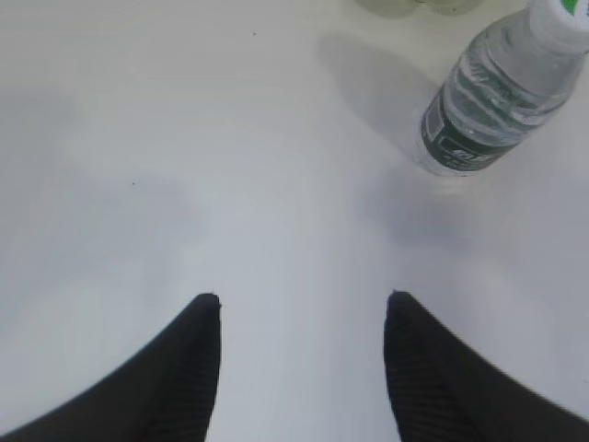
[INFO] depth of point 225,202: 33.8 cm
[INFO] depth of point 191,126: 35.0 cm
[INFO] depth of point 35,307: 32.3 cm
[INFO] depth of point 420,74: 35.9 cm
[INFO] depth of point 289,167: 34.3 cm
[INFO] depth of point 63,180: 34.2 cm
